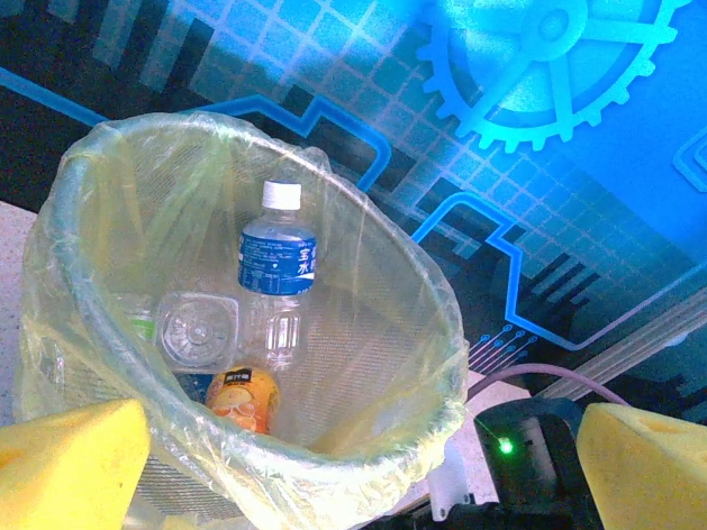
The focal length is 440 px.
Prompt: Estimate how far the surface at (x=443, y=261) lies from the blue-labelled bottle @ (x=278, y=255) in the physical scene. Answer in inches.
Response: roughly 14 in

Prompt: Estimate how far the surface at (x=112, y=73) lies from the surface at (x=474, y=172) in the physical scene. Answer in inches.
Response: roughly 16 in

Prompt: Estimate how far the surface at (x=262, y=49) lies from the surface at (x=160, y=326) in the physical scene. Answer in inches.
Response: roughly 11 in

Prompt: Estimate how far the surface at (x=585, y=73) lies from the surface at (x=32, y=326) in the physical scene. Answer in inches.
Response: roughly 22 in

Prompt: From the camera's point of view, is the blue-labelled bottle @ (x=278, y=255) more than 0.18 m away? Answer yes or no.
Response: Yes

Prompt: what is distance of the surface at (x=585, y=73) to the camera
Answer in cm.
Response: Roughly 49 cm from the viewpoint.

